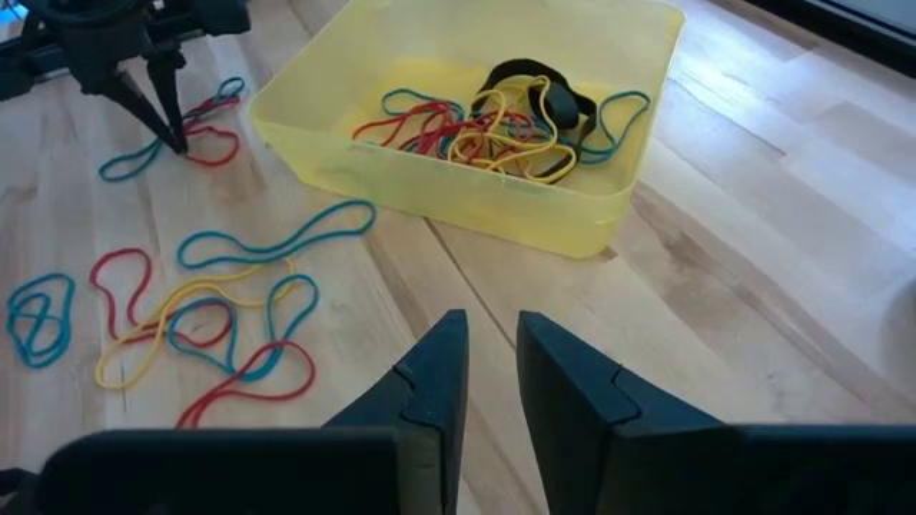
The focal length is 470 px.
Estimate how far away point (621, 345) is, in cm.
25.2
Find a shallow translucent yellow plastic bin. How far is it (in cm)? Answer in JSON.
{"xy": [424, 45], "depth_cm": 41.9}
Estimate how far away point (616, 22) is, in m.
0.34
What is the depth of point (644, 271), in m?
0.28
